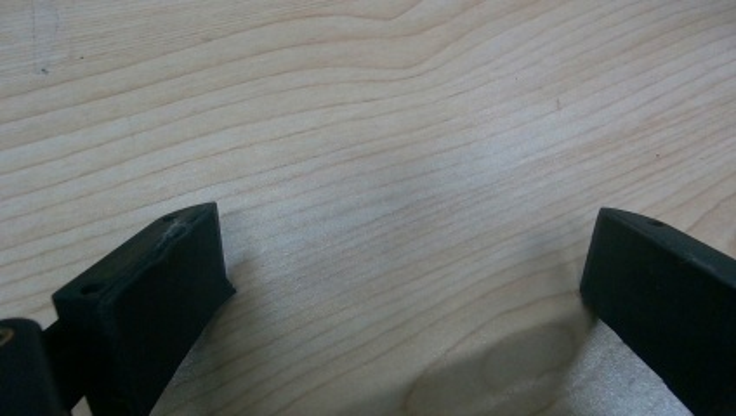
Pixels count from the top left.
Q1. If I drew a straight line from point <52, 316> to point <235, 318>, how long would it be, in cm?
A1. 4.5cm

Q2. Which is nearer to us in this shot, point <368, 349> or point <552, 149>?
A2. Point <368, 349>

Q3. Which is closer: point <311, 136>, point <200, 226>?
A3. Point <200, 226>

Q4. For this image, determine the depth of point <52, 316>. Report lengths in cm.
A4. 9.2cm

Q5. How far does point <235, 318> lie from the point of view of this shot, in cm?
A5. 9.3cm

Q6. Estimate the distance from the camera to point <578, 321>. Report lengths in cm.
A6. 9.3cm

